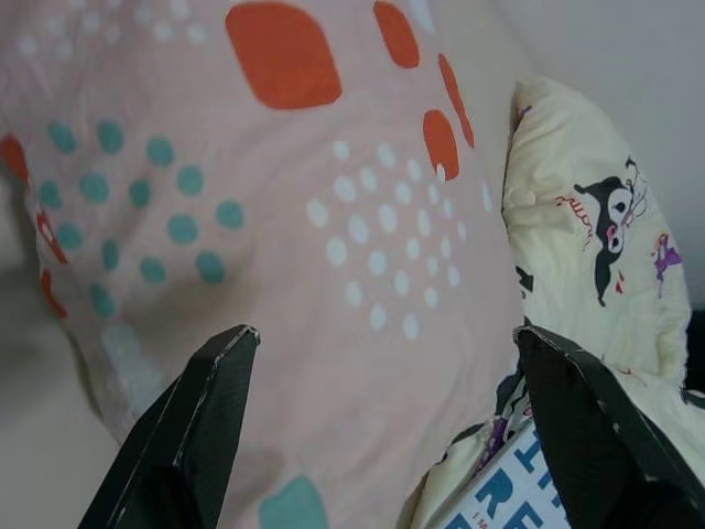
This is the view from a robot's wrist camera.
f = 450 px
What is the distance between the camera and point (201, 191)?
~22.4 centimeters.
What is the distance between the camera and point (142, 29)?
~22.0 centimeters.
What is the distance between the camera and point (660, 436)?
~7.3 centimeters.
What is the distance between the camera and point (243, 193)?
~22.8 centimeters.
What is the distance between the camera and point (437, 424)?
~30.0 centimeters.
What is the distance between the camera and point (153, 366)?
~23.7 centimeters.
